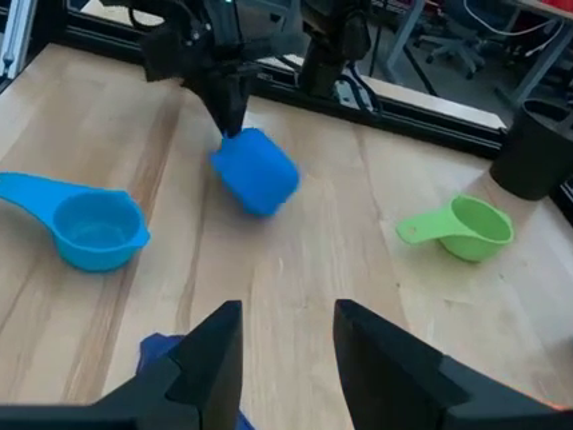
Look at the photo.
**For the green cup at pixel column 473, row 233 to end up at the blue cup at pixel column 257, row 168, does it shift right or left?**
left

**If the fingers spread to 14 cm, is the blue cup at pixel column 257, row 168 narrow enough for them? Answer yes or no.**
yes

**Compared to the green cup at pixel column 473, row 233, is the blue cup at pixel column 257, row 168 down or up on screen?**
up

